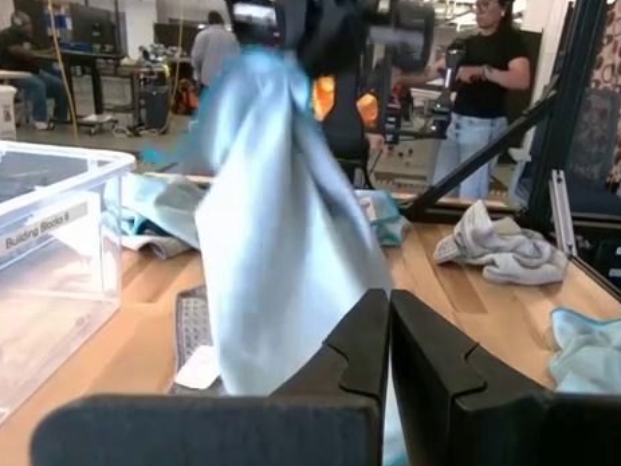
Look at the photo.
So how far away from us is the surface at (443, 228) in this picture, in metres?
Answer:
0.726 m
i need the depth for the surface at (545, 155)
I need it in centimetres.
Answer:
69.5 cm
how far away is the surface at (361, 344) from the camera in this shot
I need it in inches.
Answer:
2.9 in
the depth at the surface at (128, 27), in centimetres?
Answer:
454.9 cm
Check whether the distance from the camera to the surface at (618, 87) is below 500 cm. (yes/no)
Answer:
yes
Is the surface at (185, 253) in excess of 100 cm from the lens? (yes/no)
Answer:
no
